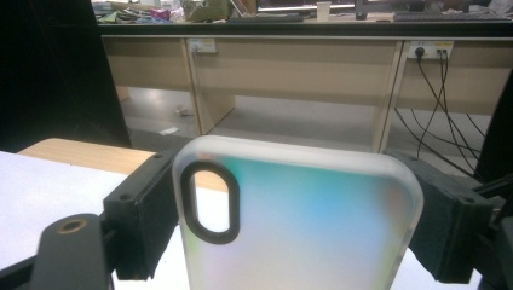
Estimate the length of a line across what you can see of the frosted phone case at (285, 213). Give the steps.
Actual span ≈ 7.1 cm
Opposite edges: (179, 213), (420, 213)
Span in pixels = 420 - 179 = 241 px
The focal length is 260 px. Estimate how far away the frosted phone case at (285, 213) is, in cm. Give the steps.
Depth = focal length * actual span / span in pixels = 260 * 7.1 / 241 = 7.7 cm
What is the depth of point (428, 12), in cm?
137.7
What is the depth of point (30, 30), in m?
1.155
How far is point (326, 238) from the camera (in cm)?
7.9
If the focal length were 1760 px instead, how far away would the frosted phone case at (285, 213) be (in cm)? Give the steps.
Depth = focal length * actual span / span in pixels = 1760 * 7.1 / 241 = 51.9 cm
